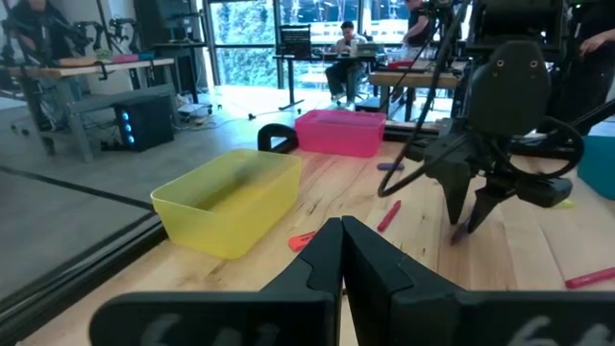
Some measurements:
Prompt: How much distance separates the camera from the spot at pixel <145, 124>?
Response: 3.07 m

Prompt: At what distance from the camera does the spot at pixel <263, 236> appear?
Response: 0.40 m

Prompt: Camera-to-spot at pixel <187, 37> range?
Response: 3.72 m

